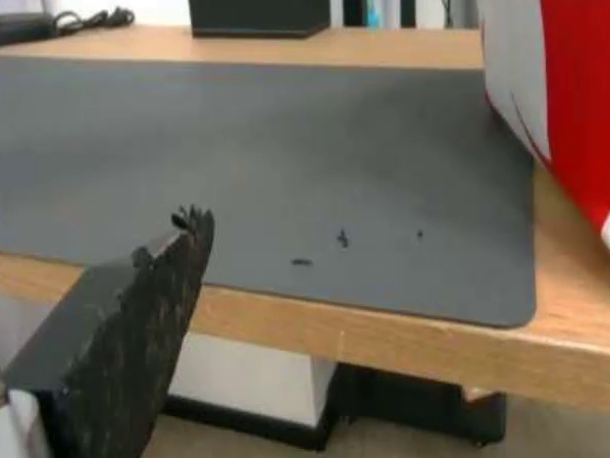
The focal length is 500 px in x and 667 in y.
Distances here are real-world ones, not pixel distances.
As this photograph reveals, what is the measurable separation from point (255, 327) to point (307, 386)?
97.0 cm

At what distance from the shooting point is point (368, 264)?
0.25m

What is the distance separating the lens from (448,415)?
117.6cm

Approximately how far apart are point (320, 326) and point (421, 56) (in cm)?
47.7

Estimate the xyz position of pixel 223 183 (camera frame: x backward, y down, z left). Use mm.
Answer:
(-348, -23, 53)

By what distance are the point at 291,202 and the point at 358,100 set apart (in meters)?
0.19

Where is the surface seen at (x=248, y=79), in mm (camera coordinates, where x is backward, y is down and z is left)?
(-582, -128, 62)

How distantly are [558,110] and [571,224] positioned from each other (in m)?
0.05

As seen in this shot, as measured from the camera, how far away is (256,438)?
126.9cm

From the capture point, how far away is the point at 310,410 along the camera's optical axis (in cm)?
120.2

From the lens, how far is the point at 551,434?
114.0 centimetres

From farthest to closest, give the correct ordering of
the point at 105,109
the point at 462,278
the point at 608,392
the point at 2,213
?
1. the point at 105,109
2. the point at 2,213
3. the point at 462,278
4. the point at 608,392

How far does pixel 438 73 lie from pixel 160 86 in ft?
1.01

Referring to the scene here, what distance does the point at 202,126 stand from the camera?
45.0cm

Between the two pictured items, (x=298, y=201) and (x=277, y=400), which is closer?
(x=298, y=201)

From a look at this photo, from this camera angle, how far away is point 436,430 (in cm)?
119.5

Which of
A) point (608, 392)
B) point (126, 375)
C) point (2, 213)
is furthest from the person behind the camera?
point (2, 213)

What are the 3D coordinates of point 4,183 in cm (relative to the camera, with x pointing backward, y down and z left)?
(-38.9, -2.5, 21.2)

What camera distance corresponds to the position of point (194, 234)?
0.403ft

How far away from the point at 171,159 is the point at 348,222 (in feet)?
0.56

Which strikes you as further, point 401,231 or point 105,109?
point 105,109

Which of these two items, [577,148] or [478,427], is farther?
[478,427]

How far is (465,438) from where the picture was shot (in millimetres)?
1166
